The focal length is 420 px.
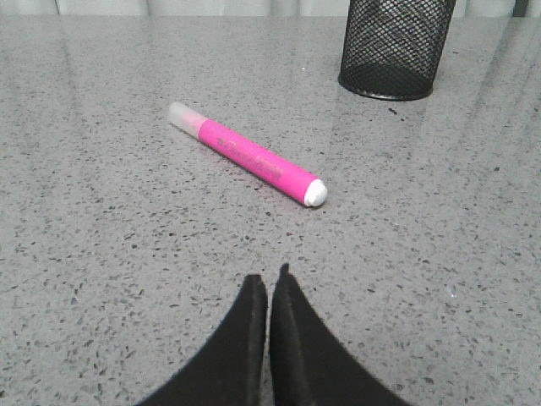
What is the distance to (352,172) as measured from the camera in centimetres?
25.3

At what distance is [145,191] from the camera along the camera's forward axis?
230mm

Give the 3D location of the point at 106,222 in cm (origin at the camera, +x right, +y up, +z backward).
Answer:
(-8.1, -1.8, -20.7)

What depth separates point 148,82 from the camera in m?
0.36

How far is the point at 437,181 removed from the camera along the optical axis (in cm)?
24.8

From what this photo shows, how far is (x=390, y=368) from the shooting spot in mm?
148

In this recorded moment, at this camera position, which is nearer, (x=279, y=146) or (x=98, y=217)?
(x=98, y=217)

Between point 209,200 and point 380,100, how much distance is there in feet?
0.62

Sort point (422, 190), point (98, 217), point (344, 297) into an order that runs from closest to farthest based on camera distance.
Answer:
point (344, 297)
point (98, 217)
point (422, 190)

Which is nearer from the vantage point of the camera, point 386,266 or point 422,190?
point 386,266

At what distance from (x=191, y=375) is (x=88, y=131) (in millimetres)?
253

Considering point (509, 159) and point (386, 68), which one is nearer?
point (509, 159)

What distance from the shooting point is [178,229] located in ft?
0.67

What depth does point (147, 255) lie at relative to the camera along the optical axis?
0.19 meters

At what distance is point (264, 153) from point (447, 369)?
14.0 centimetres

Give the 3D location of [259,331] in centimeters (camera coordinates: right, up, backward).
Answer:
(-0.2, -2.9, -8.4)

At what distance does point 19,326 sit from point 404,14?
1.015 ft

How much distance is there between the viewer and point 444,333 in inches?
6.33

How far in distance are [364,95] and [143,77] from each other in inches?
7.64

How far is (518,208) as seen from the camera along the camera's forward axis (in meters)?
0.23

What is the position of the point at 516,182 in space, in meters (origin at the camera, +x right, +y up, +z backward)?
(0.146, 0.002, -0.250)

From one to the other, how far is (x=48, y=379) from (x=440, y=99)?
330 millimetres

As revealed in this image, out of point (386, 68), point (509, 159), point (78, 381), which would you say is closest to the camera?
point (78, 381)
